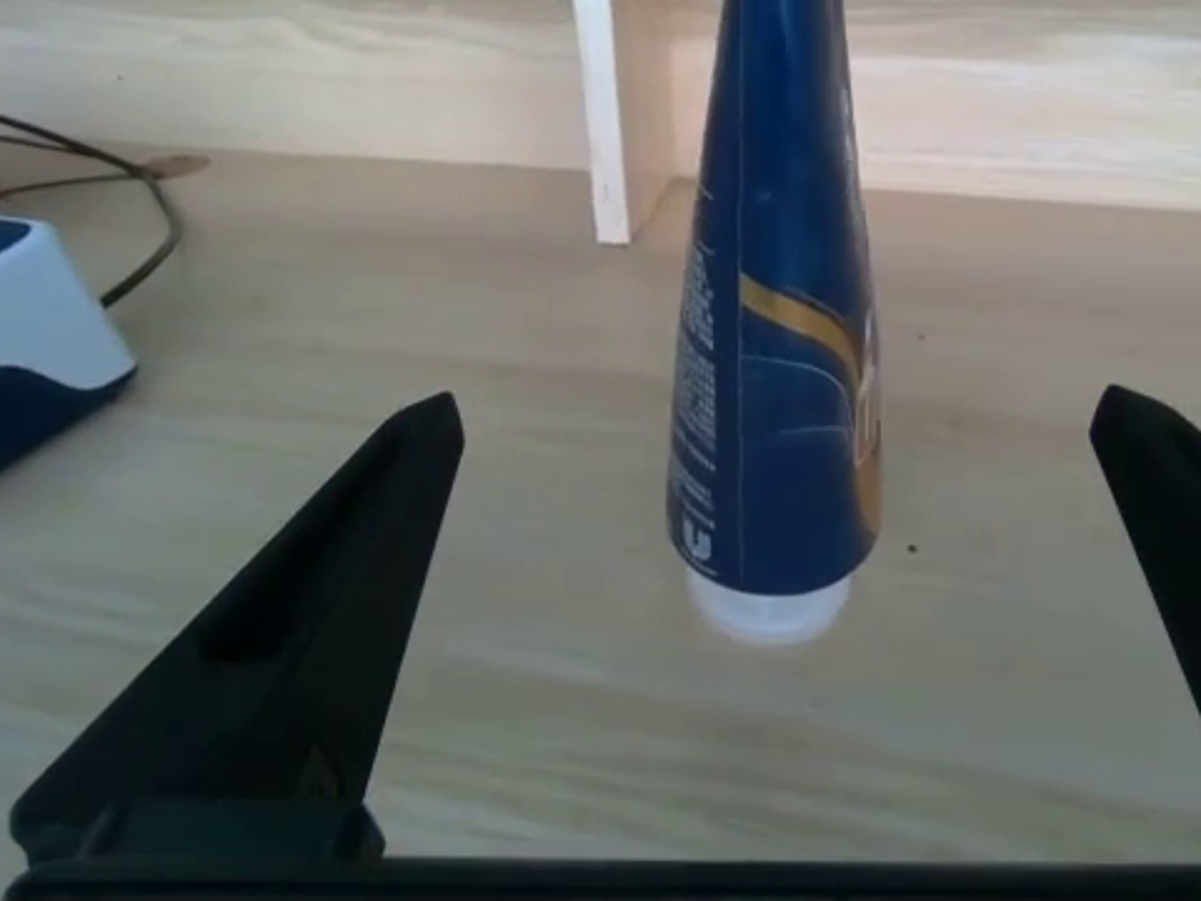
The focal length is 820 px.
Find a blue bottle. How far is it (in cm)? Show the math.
Location: (771, 511)
Edge pixels: (681, 321), (874, 321)
Size in pixels = 874 − 681 = 193 px
Physical size ≈ 3.8 cm
Depth = focal length × physical size / size in pixels = 820 × 3.8 / 193 = 16.1 cm
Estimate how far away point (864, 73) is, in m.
0.412
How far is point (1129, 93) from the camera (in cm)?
38.6
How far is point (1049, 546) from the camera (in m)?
0.249
